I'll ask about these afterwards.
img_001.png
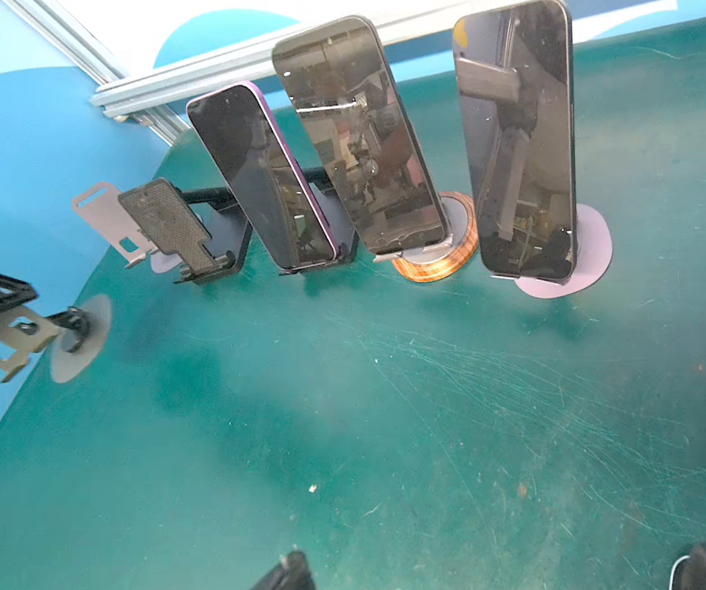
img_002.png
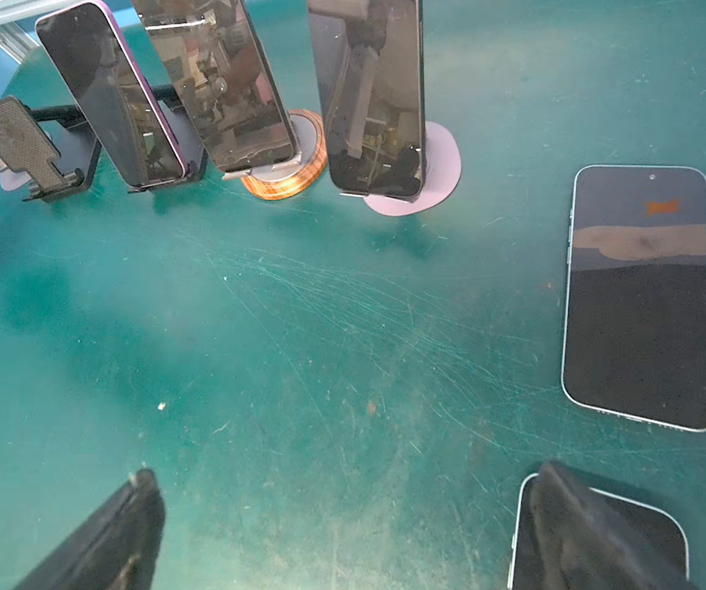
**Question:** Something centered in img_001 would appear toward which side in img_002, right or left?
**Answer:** Left

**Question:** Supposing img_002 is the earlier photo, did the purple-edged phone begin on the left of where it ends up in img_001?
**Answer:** Yes

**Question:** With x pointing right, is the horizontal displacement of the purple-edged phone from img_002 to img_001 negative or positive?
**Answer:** Positive

